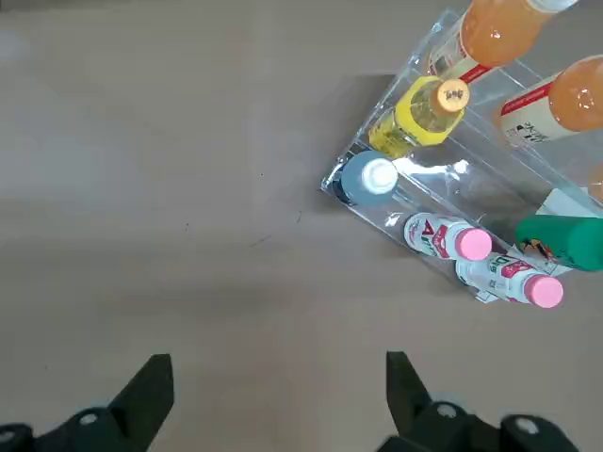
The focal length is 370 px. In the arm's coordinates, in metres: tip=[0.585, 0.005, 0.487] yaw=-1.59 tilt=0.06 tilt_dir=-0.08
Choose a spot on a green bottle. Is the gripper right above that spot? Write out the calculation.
Green bottle: at (568, 240)
Going straight down, the gripper lands at: (297, 243)
Error right in the image ≈ 0.327 m
Error up in the image ≈ 0.021 m
Image right, in the arm's axes = (cos(yaw), sin(yaw)) = (cos(-1.59), sin(-1.59)) = (-0.019, -1.000)
Image up, in the arm's axes = (-sin(yaw), cos(yaw)) = (1.000, -0.019)
Move = error right * image right + error up * image up = 0.327 * (-0.019, -1.000) + 0.021 * (1.000, -0.019) = (0.015, -0.327) m
Goal = tip + move = (0.585, 0.005) + (0.015, -0.327) = (0.600, -0.322) m
Length of the move = sqrt(0.015^2 + (-0.327)^2) = 0.327 m
Lined up (within 0.02 m)? 0.327 >= 0.02, so no
